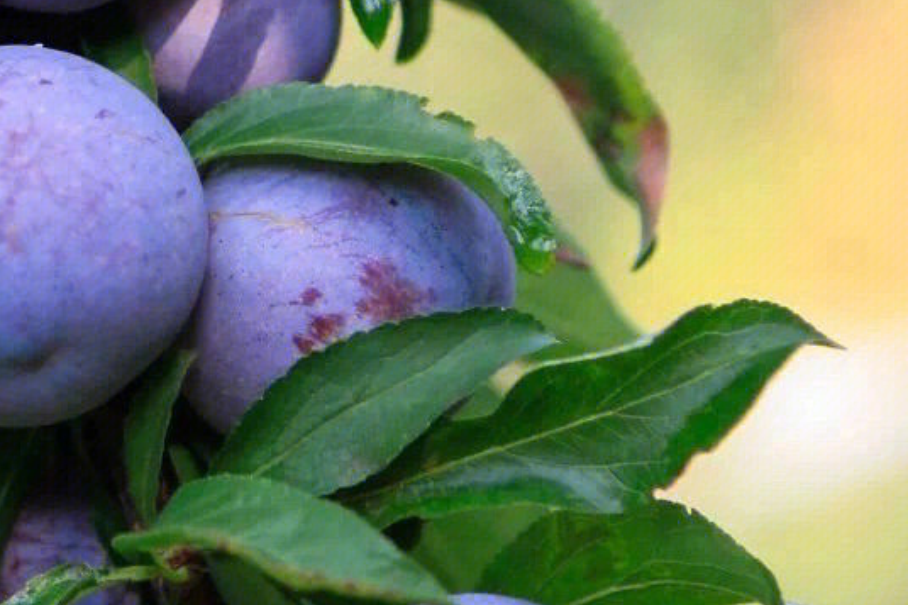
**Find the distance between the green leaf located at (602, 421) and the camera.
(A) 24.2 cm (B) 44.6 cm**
B

